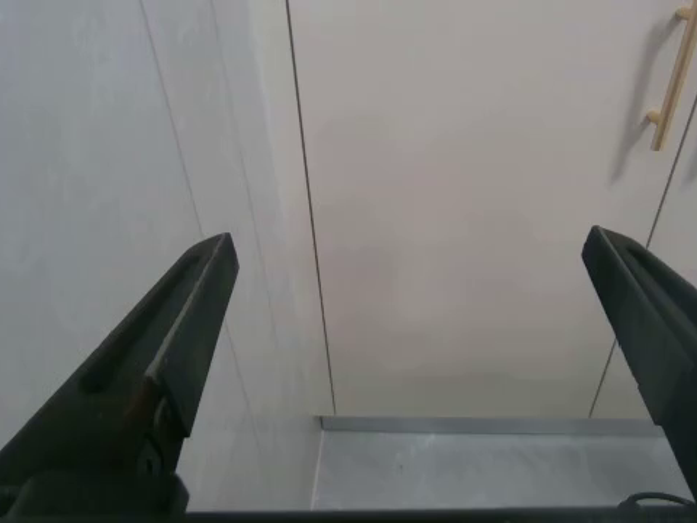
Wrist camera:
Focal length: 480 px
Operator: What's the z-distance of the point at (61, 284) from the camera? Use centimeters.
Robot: About 20.0 cm.
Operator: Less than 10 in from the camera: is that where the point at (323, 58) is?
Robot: No.
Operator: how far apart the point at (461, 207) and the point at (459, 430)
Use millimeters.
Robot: About 475 mm.
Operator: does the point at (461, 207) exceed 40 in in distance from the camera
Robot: No.
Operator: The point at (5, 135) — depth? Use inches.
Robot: About 6.7 in.
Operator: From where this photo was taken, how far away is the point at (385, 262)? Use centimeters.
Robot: About 58.5 cm.
